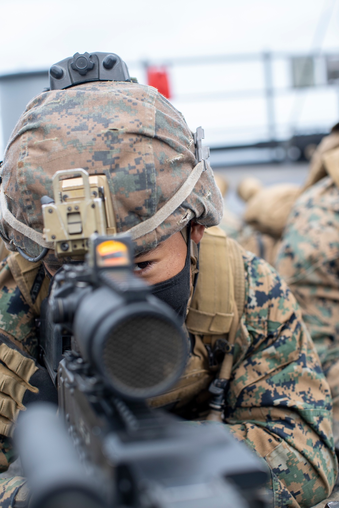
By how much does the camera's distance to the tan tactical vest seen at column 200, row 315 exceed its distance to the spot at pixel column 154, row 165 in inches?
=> 6.2 in.
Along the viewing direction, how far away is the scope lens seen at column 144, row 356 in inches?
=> 22.6 in.
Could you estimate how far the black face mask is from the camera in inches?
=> 33.6 in.
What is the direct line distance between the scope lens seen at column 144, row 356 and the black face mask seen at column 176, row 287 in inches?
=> 11.2 in.
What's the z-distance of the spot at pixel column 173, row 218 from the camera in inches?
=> 32.2 in.
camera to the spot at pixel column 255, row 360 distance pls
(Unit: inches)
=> 37.4 in.
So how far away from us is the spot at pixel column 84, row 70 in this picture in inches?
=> 34.9 in.
